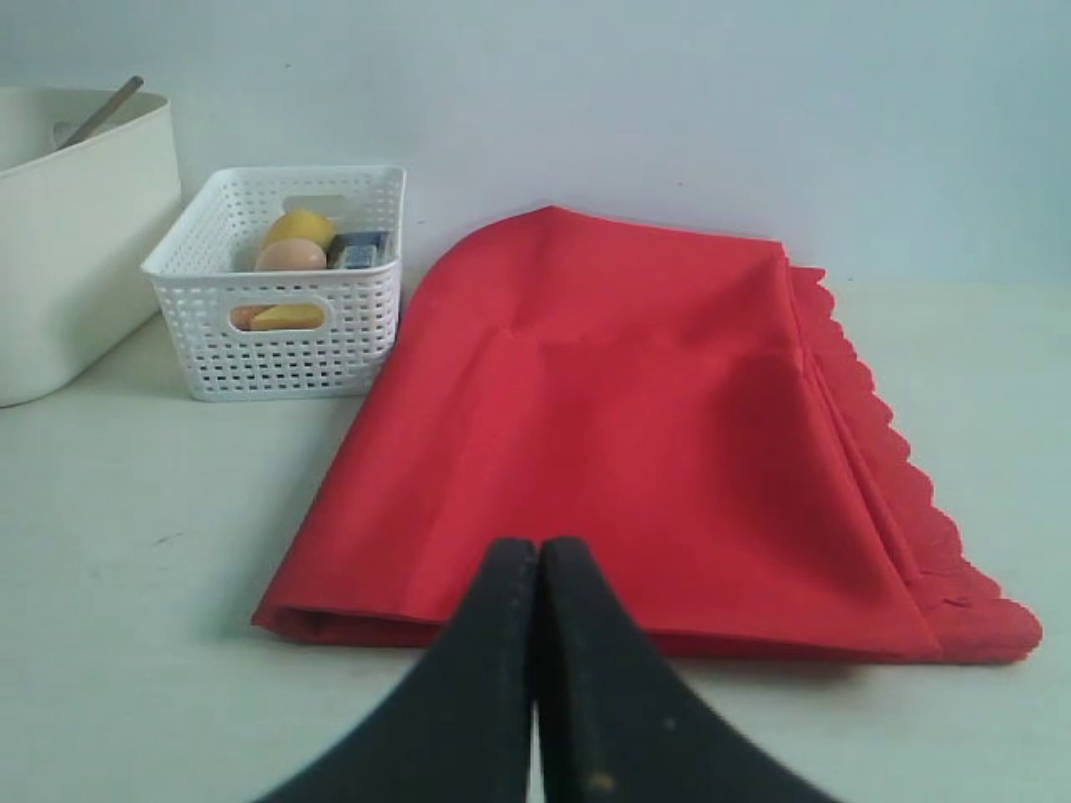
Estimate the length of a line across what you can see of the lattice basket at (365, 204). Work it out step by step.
Physical span ≈ 13.9 cm
Edge pixels: (154, 284), (400, 284)
Span in the image = 400 − 154 = 246 px
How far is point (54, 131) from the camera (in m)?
0.663
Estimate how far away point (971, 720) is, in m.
0.327
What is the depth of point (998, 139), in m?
0.624
